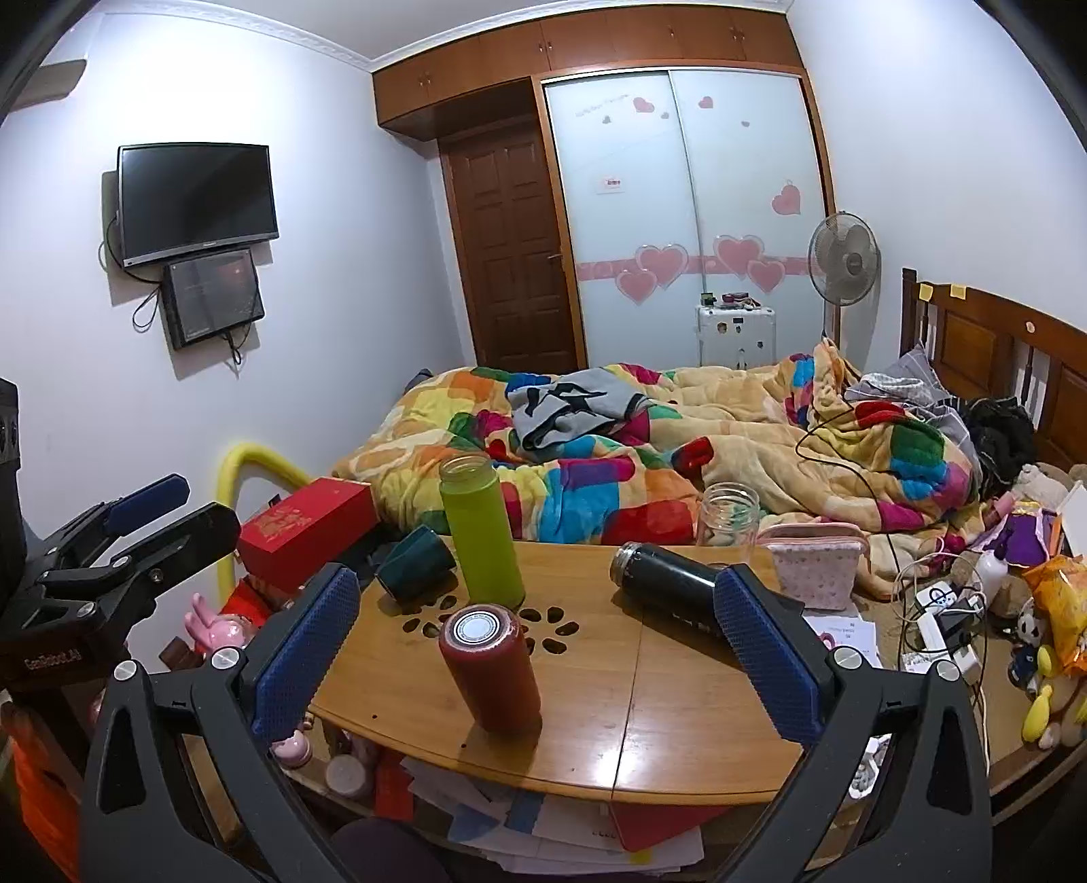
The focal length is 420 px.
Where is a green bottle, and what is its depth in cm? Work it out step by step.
Position in the image: (469, 485)
Endpoints: (453, 540), (509, 526)
Size in the image = √((509 - 453)² + (540 - 526)²) = 58 px
Real size ≈ 6.0 cm
Depth = focal length × real size / size in the image = 420 × 6.0 / 58 = 43.4 cm
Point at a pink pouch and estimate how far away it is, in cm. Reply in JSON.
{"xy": [816, 556], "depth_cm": 51.9}
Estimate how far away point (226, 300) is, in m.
1.118
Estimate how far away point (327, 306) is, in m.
1.735
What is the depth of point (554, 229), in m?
2.603
